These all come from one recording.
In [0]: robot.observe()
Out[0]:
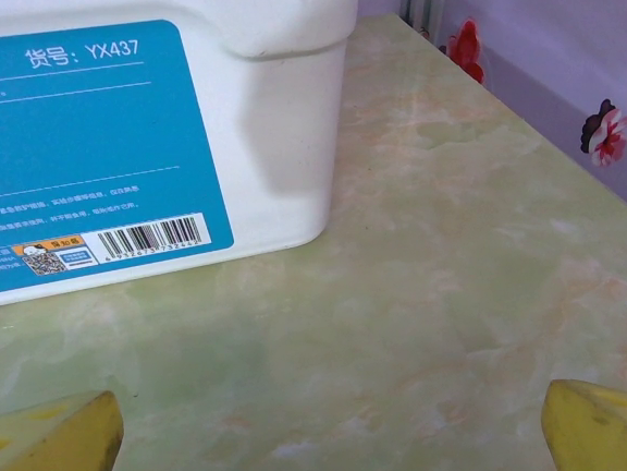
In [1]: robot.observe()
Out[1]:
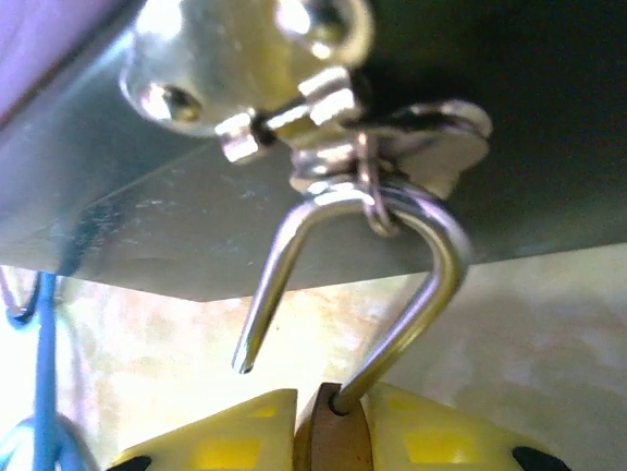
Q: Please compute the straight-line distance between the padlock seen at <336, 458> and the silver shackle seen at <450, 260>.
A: 44 millimeters.
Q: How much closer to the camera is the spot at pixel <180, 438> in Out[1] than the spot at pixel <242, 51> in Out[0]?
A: 58 millimeters.
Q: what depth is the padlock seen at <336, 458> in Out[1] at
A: 75 millimeters.
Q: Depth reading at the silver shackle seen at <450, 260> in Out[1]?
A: 54 millimeters.
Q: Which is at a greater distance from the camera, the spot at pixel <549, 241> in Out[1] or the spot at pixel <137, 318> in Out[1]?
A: The spot at pixel <137, 318> in Out[1].
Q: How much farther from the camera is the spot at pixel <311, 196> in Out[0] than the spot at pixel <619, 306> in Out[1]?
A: 110 millimeters.
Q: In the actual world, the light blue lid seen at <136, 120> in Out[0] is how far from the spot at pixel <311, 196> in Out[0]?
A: 77 millimeters.
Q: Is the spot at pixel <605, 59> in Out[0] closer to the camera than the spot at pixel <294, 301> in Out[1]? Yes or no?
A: No.
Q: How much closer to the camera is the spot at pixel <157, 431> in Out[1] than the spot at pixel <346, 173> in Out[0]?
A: 103 millimeters.
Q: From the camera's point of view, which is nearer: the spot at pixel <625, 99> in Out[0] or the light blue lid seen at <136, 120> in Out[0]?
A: The light blue lid seen at <136, 120> in Out[0].
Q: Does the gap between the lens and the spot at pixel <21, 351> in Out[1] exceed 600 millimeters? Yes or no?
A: No.
